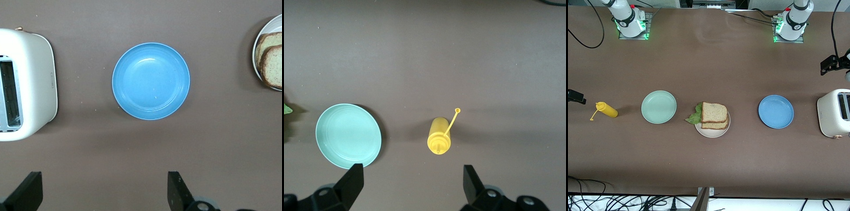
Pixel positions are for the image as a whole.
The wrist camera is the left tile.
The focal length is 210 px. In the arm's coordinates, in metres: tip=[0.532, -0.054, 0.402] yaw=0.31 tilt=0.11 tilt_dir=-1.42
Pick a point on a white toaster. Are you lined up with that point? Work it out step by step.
White toaster: at (10, 85)
Going straight down, the gripper lands at: (117, 89)
Error right in the picture ≈ -0.211 m
Error up in the picture ≈ 0.034 m
Picture right, in the arm's axes = (cos(yaw), sin(yaw)) = (cos(0.31), sin(0.31)) = (0.952, 0.305)
Picture up, in the arm's axes = (-sin(yaw), cos(yaw)) = (-0.305, 0.952)
Move = error right · picture right + error up · picture up = -0.211 · (0.952, 0.305) + 0.034 · (-0.305, 0.952) = (-0.211, -0.032) m
Goal = tip + move = (0.532, -0.054) + (-0.211, -0.032) = (0.321, -0.086) m
Distance to move = √((-0.211)² + (-0.032)²) = 0.213 m
Lined up (within 0.02 m)? 0.213 ≥ 0.02, so no
